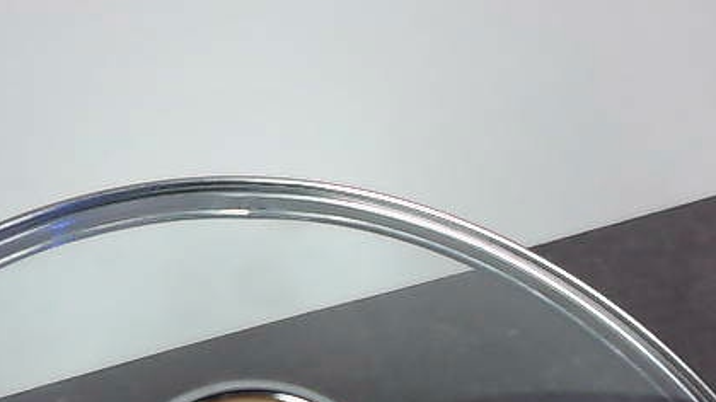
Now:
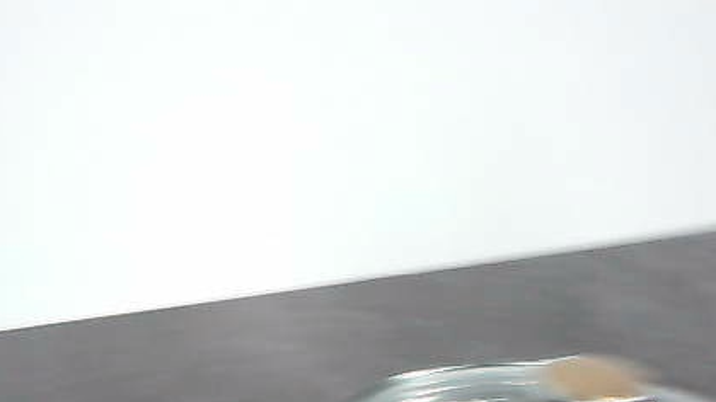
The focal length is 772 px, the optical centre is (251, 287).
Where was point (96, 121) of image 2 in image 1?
hidden
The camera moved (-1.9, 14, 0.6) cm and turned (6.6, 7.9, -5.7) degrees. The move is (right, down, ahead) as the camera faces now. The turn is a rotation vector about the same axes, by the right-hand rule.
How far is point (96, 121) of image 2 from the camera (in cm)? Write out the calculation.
In image 1: hidden, so can't triangulate
Depth ≈ 76.4 cm
